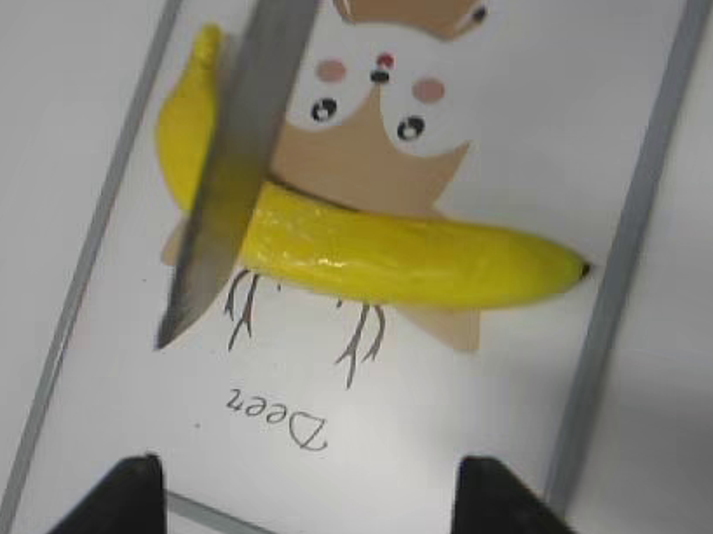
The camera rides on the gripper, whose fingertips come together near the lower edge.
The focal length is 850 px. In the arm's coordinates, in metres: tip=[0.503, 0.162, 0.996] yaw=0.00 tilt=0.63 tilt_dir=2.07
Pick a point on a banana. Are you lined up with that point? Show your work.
Banana: pixel (373, 259)
Going straight down, the gripper lands at: (487, 482)
Gap right in the picture ≈ -0.033 m
Gap up in the picture ≈ 0.080 m
Picture right, in the arm's axes = (cos(yaw), sin(yaw)) = (cos(0.00), sin(0.00)) = (1.000, 0.000)
Picture up, in the arm's axes = (-sin(yaw), cos(yaw)) = (0.000, 1.000)
Move = gap right × picture right + gap up × picture up = -0.033 × (1.000, 0.000) + 0.080 × (0.000, 1.000) = (-0.033, 0.080) m
New position = tip + move = (0.503, 0.162) + (-0.033, 0.080) = (0.470, 0.242) m
Length of the move = √((-0.033)² + 0.080²) = 0.087 m
Lined up (within 0.02 m)? 0.087 ≥ 0.02, so no
